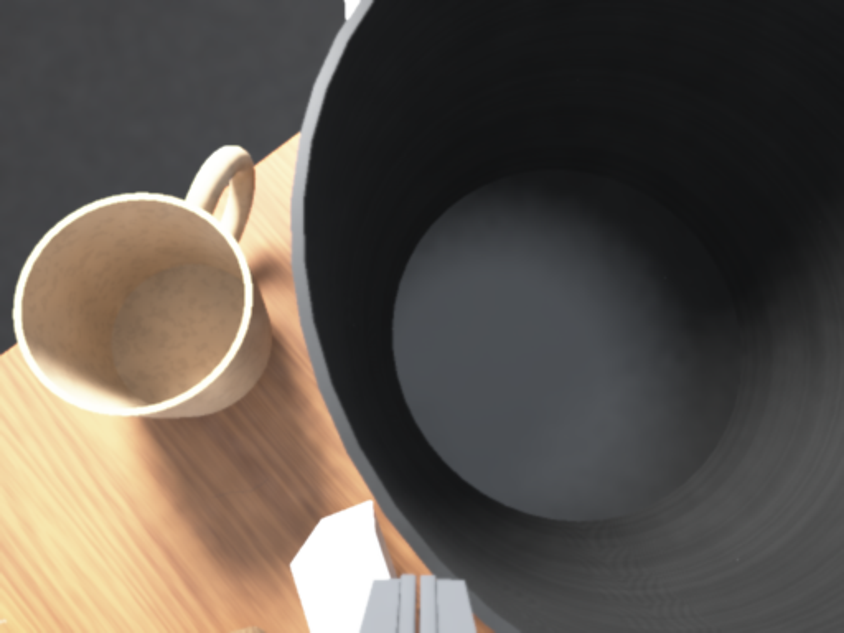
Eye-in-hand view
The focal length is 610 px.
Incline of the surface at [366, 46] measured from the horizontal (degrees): 89°
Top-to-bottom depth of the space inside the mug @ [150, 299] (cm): 6.1 cm
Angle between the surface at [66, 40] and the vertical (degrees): 0°
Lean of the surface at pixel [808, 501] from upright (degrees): 13°
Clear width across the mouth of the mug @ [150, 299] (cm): 6.8 cm
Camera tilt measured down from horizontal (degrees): 76°
